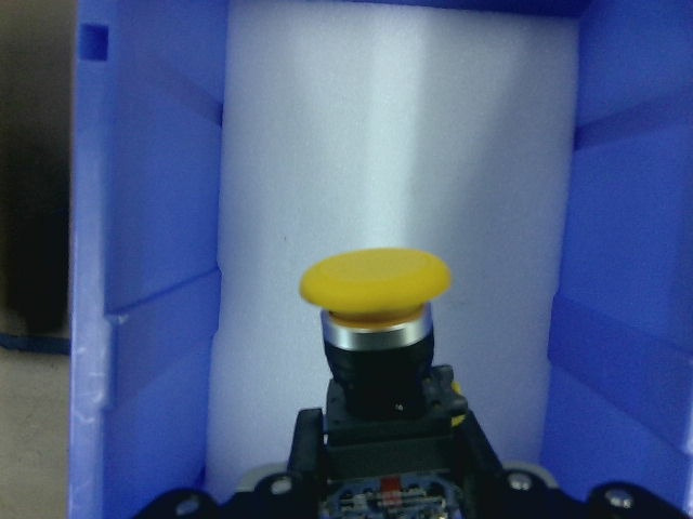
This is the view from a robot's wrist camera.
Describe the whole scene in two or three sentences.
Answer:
The camera looks down into a blue plastic bin with a whitish bottom that looks mostly empty. A black mechanical tool with a silver ring and a yellow tip reaches in from the bottom of the view, and a bit of something yellow shows beside its body. A dark area and a tan surface can be seen outside the bin on the left.
distance from camera to the surface at <125, 15>?
Answer:
14.7 centimetres
Can you tell if the yellow-capped button seen at <376, 283> is more than 9 centimetres away from the camera?
Answer:
yes
camera to the surface at <474, 162> distance pls
Answer:
25.2 centimetres
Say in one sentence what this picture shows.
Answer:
A black gripper tool with a yellow rubbery tip is held over a blue plastic bin with a pale, mostly bare bottom.
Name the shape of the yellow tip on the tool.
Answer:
Round, like a disc
Which is farther away in this picture, the surface at <672, 175> or the surface at <584, 39>?
Answer:
the surface at <584, 39>
